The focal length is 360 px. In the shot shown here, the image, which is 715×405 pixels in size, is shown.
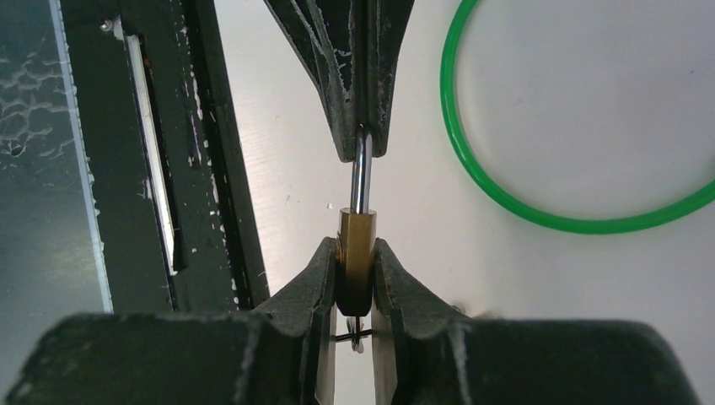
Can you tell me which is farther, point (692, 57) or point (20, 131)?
point (20, 131)

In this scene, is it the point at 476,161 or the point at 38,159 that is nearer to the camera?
the point at 476,161

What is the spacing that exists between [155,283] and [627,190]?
1.413 feet

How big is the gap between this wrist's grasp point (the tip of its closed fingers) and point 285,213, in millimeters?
196

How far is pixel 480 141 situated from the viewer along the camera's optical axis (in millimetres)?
323

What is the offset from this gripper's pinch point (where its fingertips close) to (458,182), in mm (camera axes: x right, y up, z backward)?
(88, 35, -174)

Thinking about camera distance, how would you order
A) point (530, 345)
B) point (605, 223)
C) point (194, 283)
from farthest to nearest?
point (194, 283), point (605, 223), point (530, 345)

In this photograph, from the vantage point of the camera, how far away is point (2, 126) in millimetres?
350

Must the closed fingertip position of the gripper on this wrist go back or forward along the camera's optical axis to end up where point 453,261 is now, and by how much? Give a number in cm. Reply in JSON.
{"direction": "forward", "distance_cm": 17.2}

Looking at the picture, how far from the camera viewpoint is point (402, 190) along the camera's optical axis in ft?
1.071

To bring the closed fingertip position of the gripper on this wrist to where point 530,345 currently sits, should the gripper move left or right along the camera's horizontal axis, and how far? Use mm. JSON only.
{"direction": "right", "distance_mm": 17}

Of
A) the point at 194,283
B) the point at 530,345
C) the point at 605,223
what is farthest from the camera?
the point at 194,283

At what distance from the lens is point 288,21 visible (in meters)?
0.127

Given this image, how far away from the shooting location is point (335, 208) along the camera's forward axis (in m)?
0.330

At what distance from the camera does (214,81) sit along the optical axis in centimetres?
34.6

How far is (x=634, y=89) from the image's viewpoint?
0.316 metres

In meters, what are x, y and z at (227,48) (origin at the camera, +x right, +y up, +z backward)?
(-0.126, 0.146, -0.343)

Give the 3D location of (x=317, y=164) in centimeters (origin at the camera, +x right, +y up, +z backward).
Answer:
(-3.9, 3.4, -33.3)

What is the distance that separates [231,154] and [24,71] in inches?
8.69

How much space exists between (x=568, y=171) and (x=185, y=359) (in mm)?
350

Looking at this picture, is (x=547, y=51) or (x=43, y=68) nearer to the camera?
(x=547, y=51)

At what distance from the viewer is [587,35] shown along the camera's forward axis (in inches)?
12.61

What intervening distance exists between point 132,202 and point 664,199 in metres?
0.477

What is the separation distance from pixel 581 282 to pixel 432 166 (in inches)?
6.41

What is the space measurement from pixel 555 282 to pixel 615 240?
0.209 ft

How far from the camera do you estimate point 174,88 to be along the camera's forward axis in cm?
34.3

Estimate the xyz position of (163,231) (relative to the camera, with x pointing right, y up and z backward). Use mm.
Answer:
(-184, -27, -336)
